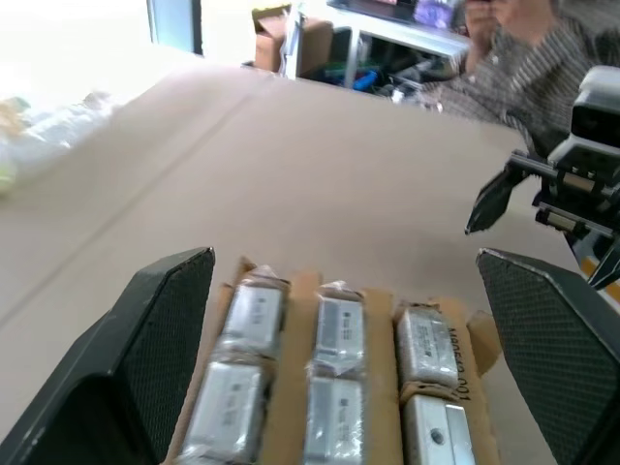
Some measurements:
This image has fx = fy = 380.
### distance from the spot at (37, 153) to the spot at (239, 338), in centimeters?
29.3 cm

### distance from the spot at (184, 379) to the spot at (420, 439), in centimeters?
12.7 cm

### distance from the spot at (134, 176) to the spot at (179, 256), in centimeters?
31.2 cm

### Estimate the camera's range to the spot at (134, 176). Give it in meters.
0.363 m

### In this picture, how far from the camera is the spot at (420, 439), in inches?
6.5 in

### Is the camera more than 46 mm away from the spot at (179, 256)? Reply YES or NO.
YES

